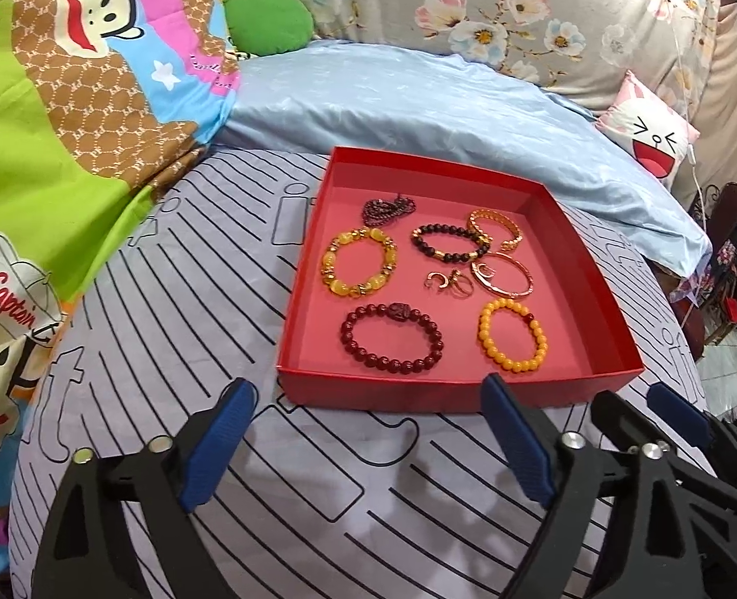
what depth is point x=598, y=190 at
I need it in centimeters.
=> 42.6 centimeters
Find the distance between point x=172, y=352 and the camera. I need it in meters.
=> 0.180 meters
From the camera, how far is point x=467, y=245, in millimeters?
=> 280 millimeters
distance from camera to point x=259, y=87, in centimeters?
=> 43.5 centimeters
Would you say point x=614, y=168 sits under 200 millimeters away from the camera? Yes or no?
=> no
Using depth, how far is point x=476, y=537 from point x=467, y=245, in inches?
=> 9.4 inches
